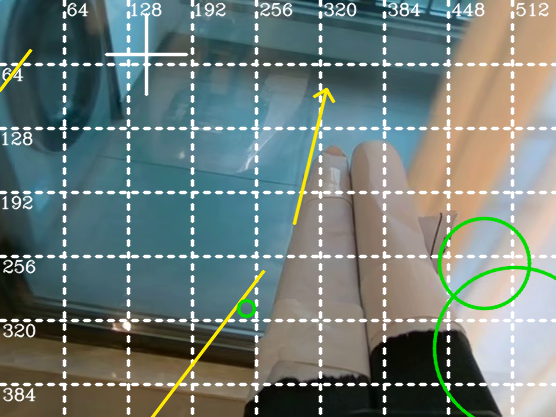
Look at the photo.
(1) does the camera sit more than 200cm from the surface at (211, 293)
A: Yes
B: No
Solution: B
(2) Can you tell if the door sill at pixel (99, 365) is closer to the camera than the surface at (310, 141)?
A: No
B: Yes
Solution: A
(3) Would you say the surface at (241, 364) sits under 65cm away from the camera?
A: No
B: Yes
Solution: A
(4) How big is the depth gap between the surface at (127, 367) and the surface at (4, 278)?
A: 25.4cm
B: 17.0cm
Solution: B
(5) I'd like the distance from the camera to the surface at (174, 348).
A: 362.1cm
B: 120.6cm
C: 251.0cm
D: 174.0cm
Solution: B
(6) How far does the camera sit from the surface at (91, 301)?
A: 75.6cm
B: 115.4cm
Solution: B
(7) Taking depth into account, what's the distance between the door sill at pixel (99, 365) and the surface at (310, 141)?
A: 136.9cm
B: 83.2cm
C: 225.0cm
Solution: B
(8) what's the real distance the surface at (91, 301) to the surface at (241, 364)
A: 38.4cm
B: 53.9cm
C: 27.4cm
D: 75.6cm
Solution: A
